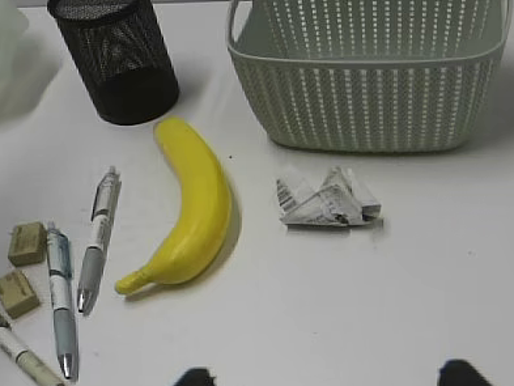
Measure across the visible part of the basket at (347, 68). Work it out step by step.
Real size ≈ 18.6 cm
Edges: (236, 70), (496, 70)
Apparent size = 496 − 236 = 260 px
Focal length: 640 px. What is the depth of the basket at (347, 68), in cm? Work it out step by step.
Distance from the camera = focal length × real size ÷ apparent size = 640 × 18.6 ÷ 260 = 45.8 cm
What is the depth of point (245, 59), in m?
0.459
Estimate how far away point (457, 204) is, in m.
0.470
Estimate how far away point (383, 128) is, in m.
0.485
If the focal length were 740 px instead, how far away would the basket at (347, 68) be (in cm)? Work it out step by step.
Distance from the camera = focal length × real size ÷ apparent size = 740 × 18.6 ÷ 260 = 52.9 cm
